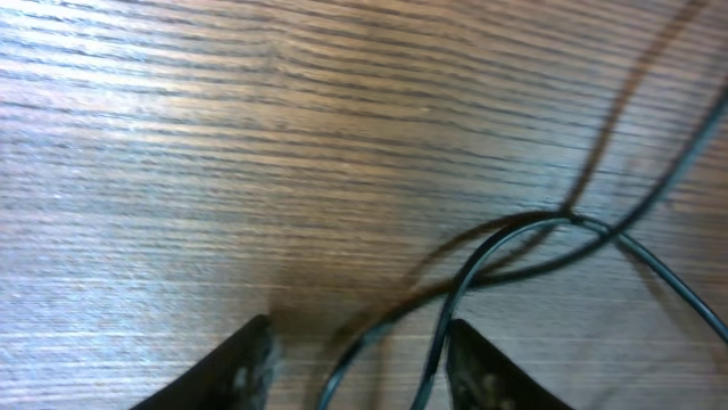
> How far does the camera sit from point x=700, y=344?
13.2 centimetres
> How far does the camera sit from point x=635, y=161?
10.7 centimetres
> How far does the camera sit from point x=190, y=254?
9.2 centimetres
> How far does the camera sit from point x=511, y=22?
9.1 centimetres
> How far does the camera sit from point x=536, y=131?
9.9 centimetres
> How far does the camera sit from point x=39, y=244?
8.5 centimetres
> How far do you reckon point x=668, y=296 is from point x=635, y=161?
5.2 centimetres
